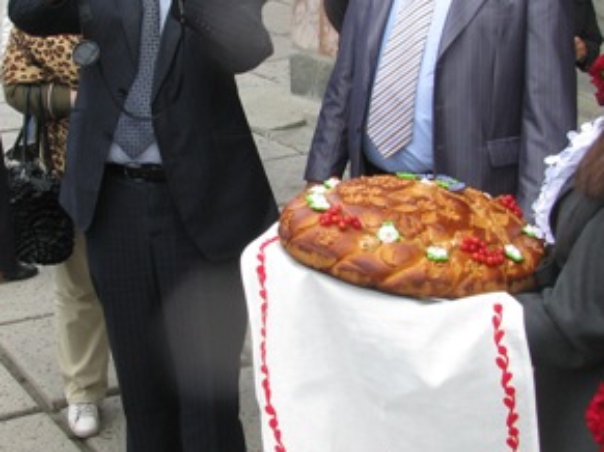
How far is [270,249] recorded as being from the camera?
8.38ft

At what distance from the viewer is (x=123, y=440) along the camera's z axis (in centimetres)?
471

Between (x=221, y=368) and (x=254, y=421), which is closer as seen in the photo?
(x=221, y=368)

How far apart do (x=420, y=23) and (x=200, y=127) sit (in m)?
0.71

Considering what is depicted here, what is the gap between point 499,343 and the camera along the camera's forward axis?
2.21 meters

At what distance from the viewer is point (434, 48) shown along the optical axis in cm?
369

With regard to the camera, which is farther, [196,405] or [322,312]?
[196,405]

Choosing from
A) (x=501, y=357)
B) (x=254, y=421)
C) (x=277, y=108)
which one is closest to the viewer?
(x=501, y=357)

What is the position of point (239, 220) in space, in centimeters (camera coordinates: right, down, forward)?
(-19, -2, 386)

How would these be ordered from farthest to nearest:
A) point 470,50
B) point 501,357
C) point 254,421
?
point 254,421
point 470,50
point 501,357

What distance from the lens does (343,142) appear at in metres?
3.97

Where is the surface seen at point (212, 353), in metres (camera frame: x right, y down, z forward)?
(-0.27, 0.39, 3.90)

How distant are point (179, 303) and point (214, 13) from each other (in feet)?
2.94

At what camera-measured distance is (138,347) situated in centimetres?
393

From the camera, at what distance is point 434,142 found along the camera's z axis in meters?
3.71

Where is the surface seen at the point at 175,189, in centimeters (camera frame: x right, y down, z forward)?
(-37, -11, 375)

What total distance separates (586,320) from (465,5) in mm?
1639

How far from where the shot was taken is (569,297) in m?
2.22

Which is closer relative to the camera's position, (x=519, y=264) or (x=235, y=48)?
(x=519, y=264)

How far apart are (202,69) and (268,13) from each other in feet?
29.8

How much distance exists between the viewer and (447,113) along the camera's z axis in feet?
12.0

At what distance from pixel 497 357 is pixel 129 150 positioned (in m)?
1.81

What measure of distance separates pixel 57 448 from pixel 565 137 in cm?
222
